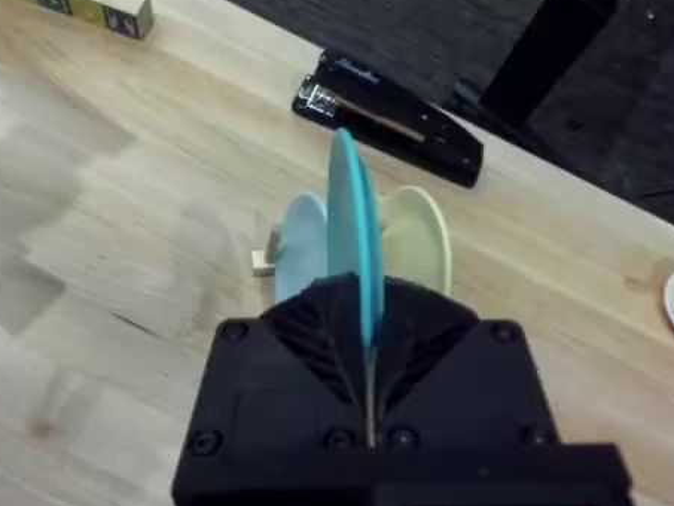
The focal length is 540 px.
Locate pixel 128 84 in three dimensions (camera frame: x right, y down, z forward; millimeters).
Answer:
(-179, -146, 477)

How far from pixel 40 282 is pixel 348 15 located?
1.615 metres

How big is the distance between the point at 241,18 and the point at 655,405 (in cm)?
51.9

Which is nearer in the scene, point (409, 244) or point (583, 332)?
point (409, 244)

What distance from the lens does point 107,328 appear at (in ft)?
1.295

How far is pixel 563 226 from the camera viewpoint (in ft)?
1.679

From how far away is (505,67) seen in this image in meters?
1.445

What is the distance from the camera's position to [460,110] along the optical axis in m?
1.676

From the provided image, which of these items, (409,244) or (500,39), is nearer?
(409,244)

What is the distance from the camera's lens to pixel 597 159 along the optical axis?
5.688 ft

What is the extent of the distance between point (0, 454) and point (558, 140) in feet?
5.710

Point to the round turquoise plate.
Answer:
(357, 234)

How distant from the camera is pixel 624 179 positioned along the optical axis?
1.725m

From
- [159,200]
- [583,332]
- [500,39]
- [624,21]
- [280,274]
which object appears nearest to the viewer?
[280,274]

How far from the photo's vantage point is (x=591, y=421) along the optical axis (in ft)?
1.438

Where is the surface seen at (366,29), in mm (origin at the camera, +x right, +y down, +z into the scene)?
(99, -734, 1774)

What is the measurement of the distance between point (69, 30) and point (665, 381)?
0.609 meters

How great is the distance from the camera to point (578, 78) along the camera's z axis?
187.4cm
